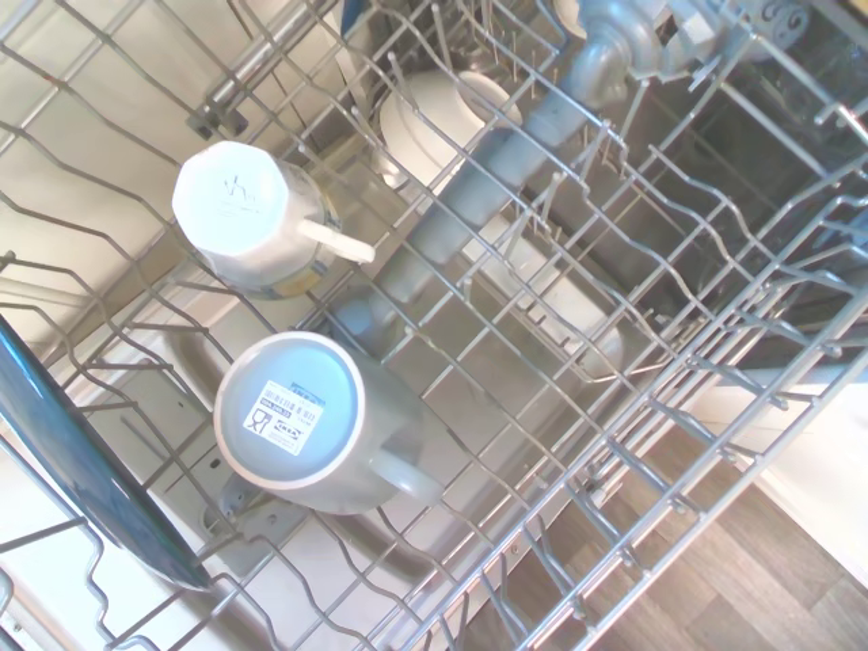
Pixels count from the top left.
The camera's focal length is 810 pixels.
From where the picture was taken, the white barcode label at (285, 414) is about 384 millimeters away.
The real width of the white barcode label at (285, 414) is roughly 32 millimeters.
